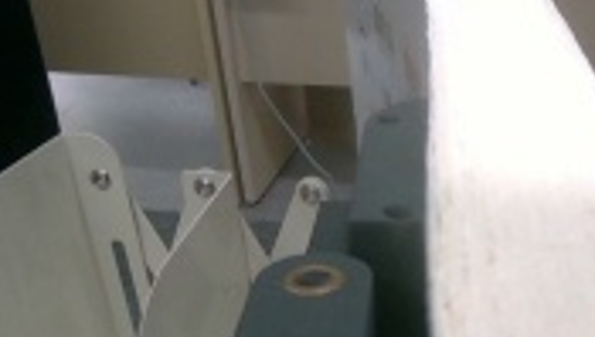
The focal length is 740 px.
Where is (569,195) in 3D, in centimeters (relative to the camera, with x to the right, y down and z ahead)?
(2.9, 0.3, 7.7)

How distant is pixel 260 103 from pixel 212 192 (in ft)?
4.829

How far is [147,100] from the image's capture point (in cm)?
251.5

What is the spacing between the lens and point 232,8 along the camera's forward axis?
1609mm

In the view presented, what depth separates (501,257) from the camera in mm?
69

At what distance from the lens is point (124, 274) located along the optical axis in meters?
0.365

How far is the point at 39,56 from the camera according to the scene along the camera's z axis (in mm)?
1414

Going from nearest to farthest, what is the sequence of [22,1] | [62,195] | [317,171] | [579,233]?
1. [579,233]
2. [62,195]
3. [22,1]
4. [317,171]

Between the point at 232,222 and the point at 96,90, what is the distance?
7.825 ft

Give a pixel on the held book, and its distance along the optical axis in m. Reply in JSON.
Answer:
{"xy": [555, 195], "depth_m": 0.077}

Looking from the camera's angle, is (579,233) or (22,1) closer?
(579,233)

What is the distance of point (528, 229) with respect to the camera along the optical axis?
72mm

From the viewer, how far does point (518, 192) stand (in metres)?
0.078

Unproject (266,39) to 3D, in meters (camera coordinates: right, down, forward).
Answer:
(-0.062, -0.282, 1.628)

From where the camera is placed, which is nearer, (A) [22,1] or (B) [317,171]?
(A) [22,1]

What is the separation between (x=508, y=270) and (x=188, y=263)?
0.229 m

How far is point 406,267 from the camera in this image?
82 mm

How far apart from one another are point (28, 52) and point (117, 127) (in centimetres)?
95.4
